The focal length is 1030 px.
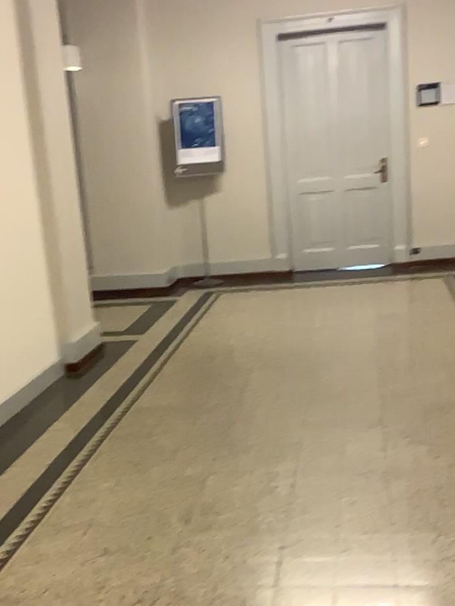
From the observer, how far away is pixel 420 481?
14.2 ft

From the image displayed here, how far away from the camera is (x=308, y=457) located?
15.5 ft

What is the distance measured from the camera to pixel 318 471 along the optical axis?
14.9 ft

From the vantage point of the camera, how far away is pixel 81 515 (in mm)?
4205

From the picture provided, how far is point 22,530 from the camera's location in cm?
409

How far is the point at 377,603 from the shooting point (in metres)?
3.25
